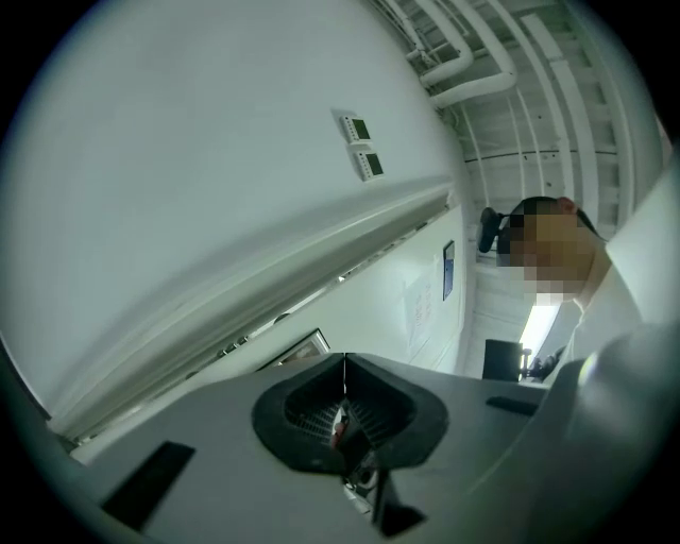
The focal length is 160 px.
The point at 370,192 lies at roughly 40.7 cm from the camera.
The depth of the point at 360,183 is 38.9 cm.
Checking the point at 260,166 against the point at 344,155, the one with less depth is the point at 260,166.
